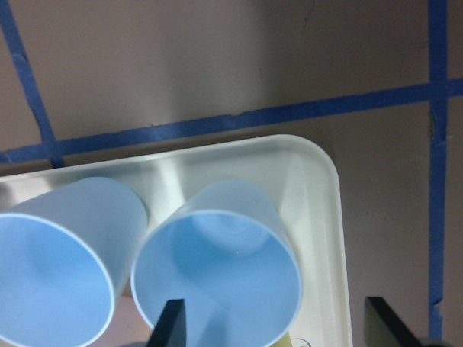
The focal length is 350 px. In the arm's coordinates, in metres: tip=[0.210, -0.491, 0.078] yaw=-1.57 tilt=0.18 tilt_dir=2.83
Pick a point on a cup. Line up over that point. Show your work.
Cup: pixel (51, 303)
Where the gripper would land: (272, 242)
Error right in the picture ≈ -0.118 m
Error up in the picture ≈ -0.012 m
Picture right, in the arm's axes = (cos(yaw), sin(yaw)) = (cos(-1.57), sin(-1.57)) = (0.001, -1.000)
Picture up, in the arm's axes = (-sin(yaw), cos(yaw)) = (1.000, 0.001)
Move = error right × picture right + error up × picture up = -0.118 × (0.001, -1.000) + (-0.012) × (1.000, 0.001) = (-0.012, 0.118) m
Target = tip + move = (0.210, -0.491) + (-0.012, 0.118) = (0.198, -0.373) m
Distance to move = √((-0.012)² + 0.118²) = 0.119 m
Lined up before the move (within 0.02 m)? 0.119 ≥ 0.02, so no
